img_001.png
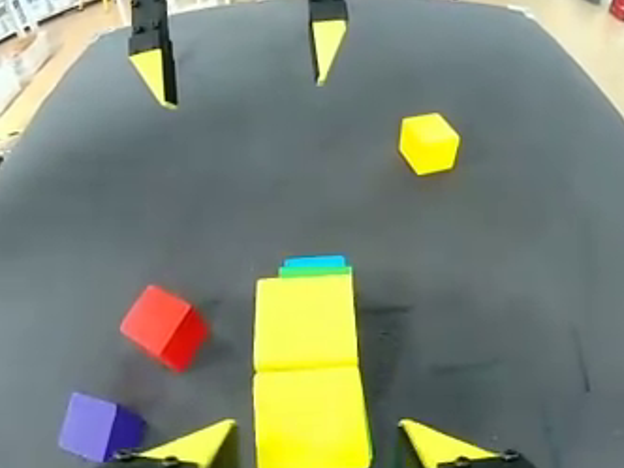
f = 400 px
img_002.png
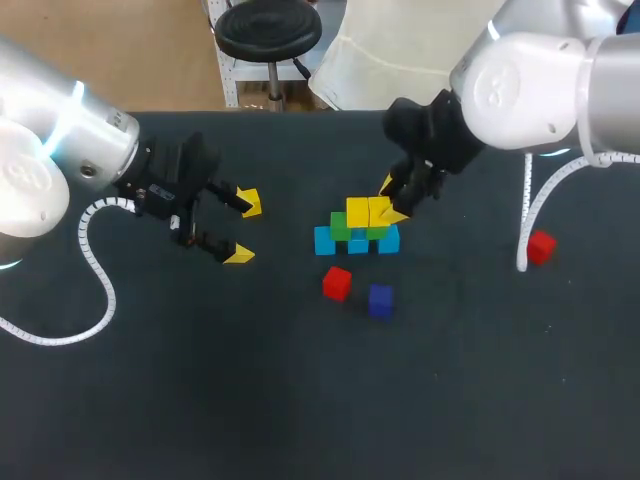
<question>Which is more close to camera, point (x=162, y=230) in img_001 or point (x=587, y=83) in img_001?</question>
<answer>Point (x=162, y=230) in img_001</answer>
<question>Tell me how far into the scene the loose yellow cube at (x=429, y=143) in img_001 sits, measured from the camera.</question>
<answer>25.3 cm</answer>
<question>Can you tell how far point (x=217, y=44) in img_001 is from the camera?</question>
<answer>42.5 cm</answer>
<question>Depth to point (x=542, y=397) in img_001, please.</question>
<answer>17.4 cm</answer>
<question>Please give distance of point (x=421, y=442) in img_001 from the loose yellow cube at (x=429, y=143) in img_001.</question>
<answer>20.7 cm</answer>
